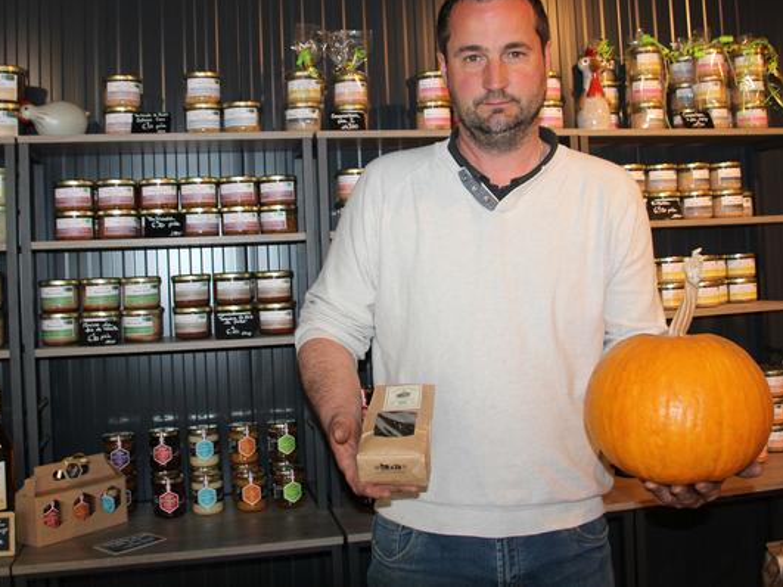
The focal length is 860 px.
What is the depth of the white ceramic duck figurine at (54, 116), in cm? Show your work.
Edge pixels: (20, 117), (88, 117)
Actual span ≈ 21.3 cm
Apparent span = 88 − 20 = 68 px
Depth = focal length × actual span ÷ apparent span = 860 × 21.3 ÷ 68 = 269.4 cm
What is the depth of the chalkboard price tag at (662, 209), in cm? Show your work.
Edge pixels: (646, 207), (681, 207)
Actual span ≈ 12.5 cm
Apparent span = 681 − 646 = 35 px
Depth = focal length × actual span ÷ apparent span = 860 × 12.5 ÷ 35 = 307.1 cm
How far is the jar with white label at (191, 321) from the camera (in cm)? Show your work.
Edge pixels: (171, 323), (211, 323)
Actual span ≈ 12.6 cm
Apparent span = 211 − 171 = 40 px
Depth = focal length × actual span ÷ apparent span = 860 × 12.6 ÷ 40 = 270.9 cm
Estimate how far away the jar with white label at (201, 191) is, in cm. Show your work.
Edge pixels: (179, 193), (217, 193)
Actual span ≈ 12.5 cm
Apparent span = 217 − 179 = 38 px
Depth = focal length × actual span ÷ apparent span = 860 × 12.5 ÷ 38 = 282.9 cm
